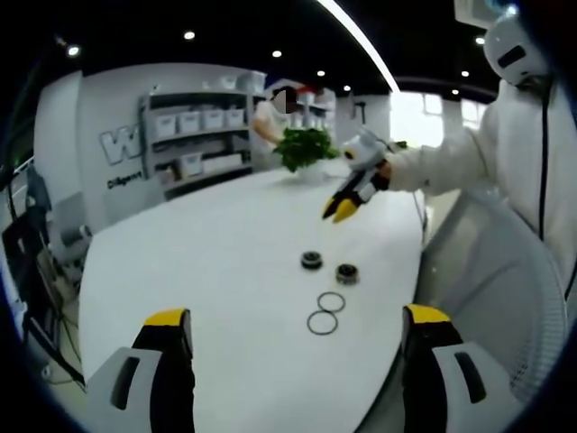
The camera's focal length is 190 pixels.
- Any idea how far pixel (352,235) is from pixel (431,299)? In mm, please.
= 257
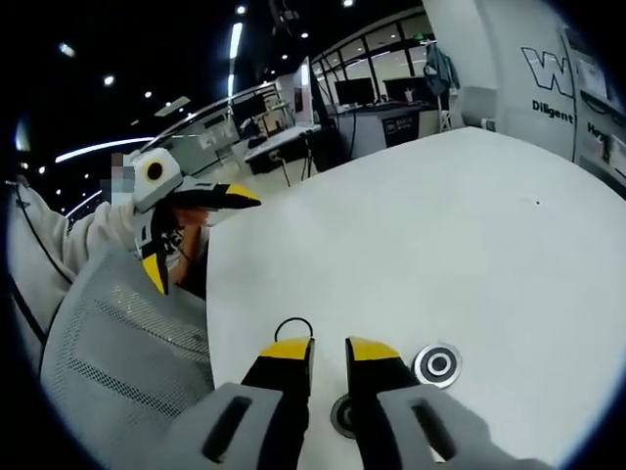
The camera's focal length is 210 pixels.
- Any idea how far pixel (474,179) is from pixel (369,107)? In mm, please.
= 2238
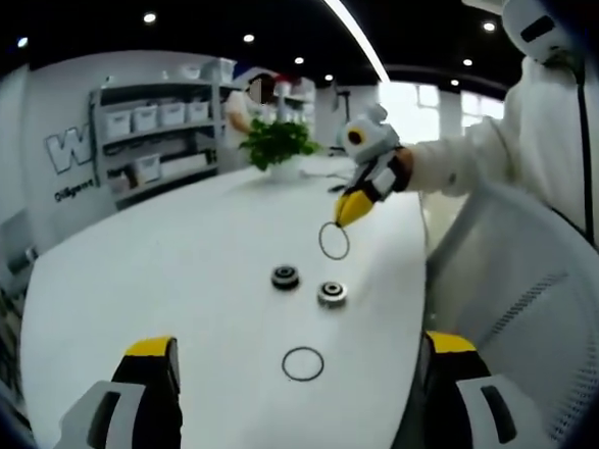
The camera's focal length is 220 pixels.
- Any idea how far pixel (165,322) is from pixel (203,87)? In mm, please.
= 2792
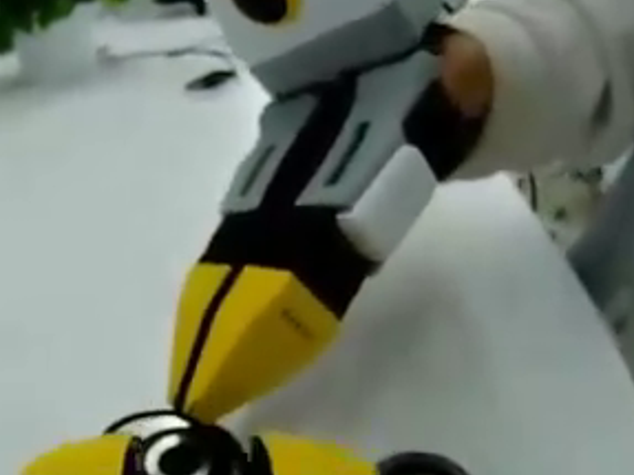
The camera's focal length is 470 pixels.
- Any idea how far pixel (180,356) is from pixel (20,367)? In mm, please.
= 90
